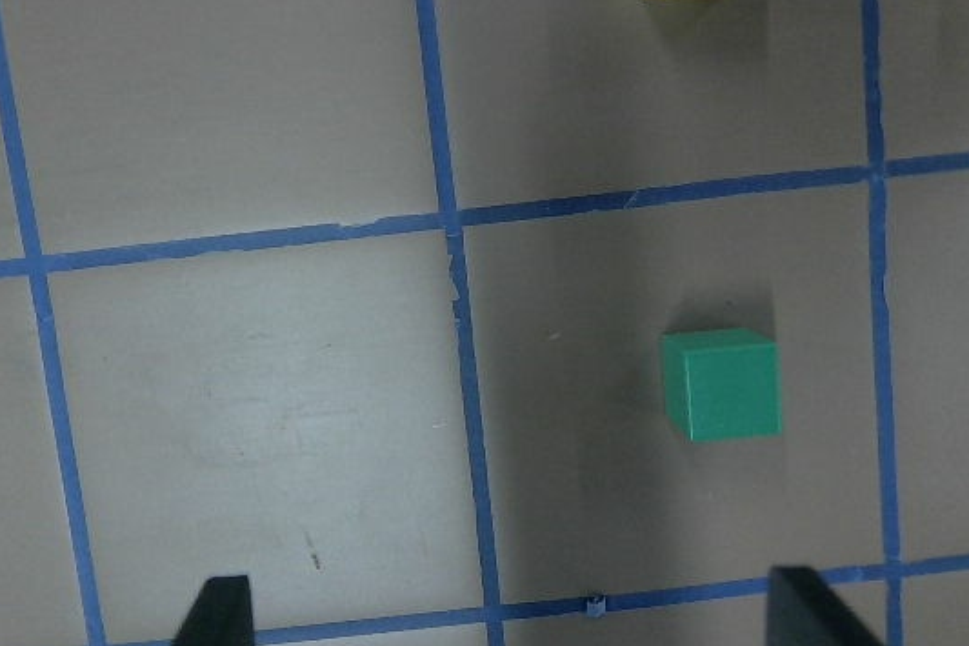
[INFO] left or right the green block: right
